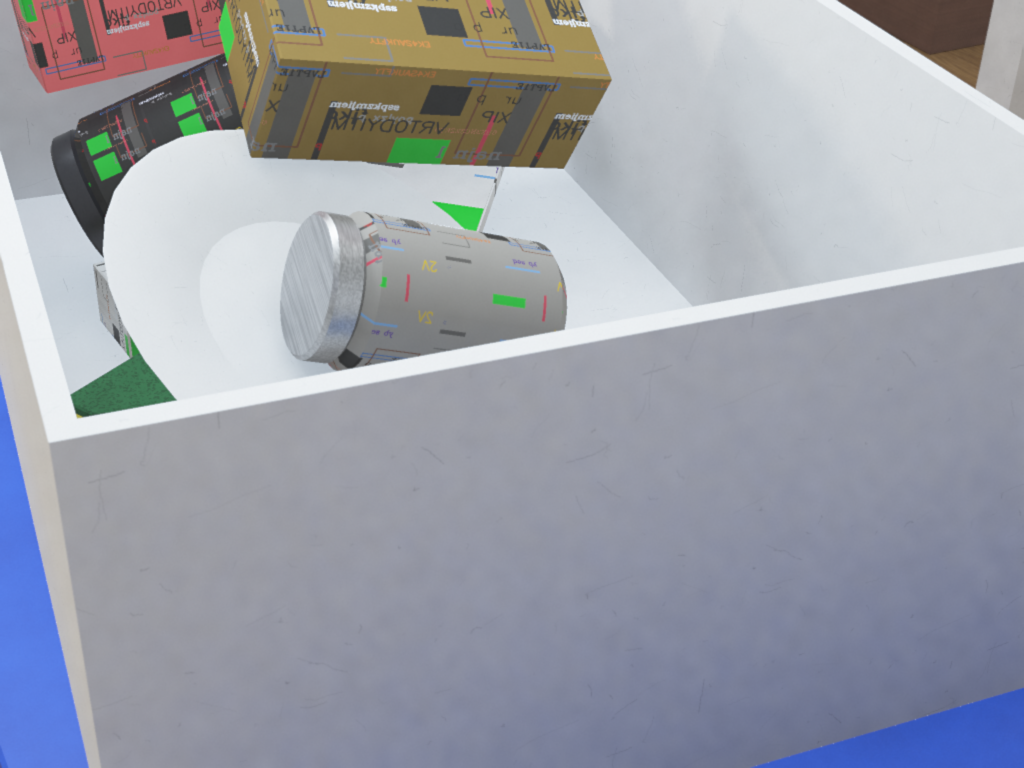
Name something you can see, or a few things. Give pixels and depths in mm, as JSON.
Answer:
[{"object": "box", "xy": [414, 79], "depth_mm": 734}]

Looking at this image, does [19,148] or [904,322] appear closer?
[904,322]

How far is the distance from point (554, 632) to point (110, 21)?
17.77 inches

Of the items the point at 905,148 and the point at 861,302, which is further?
the point at 905,148

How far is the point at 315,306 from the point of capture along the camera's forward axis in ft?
2.18

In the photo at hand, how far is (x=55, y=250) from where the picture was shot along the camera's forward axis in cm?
96.3

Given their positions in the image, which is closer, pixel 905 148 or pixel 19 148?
pixel 905 148

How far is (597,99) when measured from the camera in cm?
78.2

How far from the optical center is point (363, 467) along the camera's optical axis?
478 mm

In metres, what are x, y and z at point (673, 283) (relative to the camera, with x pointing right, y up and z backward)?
(0.098, 0.061, -0.951)

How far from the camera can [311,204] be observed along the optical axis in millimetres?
763

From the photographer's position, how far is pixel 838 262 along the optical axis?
0.77 meters

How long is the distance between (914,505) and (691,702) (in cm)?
11.2

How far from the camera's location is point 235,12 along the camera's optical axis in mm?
764

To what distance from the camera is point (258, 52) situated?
73.1 cm

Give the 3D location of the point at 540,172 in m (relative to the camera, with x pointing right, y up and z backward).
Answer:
(0.020, 0.145, -1.076)

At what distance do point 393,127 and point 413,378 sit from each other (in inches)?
12.49

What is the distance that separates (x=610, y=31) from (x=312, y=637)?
566 mm
